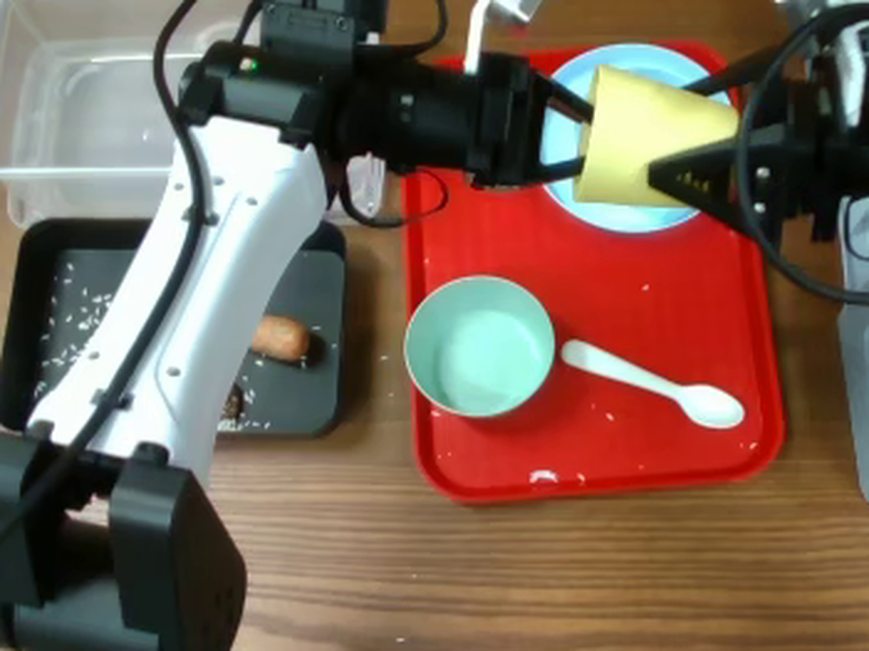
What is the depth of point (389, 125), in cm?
62.1
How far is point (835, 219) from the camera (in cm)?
59.4
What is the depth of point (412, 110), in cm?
61.9
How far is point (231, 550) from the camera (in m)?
0.495
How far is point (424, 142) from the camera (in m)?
0.628
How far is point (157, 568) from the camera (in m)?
0.440
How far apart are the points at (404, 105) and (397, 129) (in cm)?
1.4
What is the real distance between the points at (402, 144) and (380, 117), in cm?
2.0
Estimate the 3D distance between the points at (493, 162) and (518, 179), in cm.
2.7
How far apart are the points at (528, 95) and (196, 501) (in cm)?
30.4
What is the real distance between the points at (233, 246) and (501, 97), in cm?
18.0
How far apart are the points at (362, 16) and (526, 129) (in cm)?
10.7
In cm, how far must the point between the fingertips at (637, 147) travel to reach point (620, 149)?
1.2
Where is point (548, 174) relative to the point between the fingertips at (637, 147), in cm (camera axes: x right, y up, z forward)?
-5.2, -2.0, -2.0
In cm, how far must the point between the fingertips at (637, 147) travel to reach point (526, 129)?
6.8
